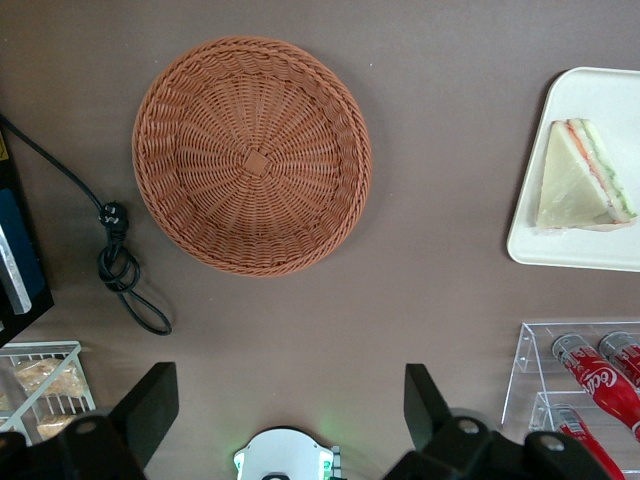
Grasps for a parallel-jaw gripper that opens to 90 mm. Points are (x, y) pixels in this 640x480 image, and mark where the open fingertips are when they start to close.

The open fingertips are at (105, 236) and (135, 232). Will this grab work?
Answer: No

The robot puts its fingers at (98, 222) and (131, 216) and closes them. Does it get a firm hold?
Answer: Yes

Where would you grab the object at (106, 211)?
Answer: [[96, 220], [131, 215]]

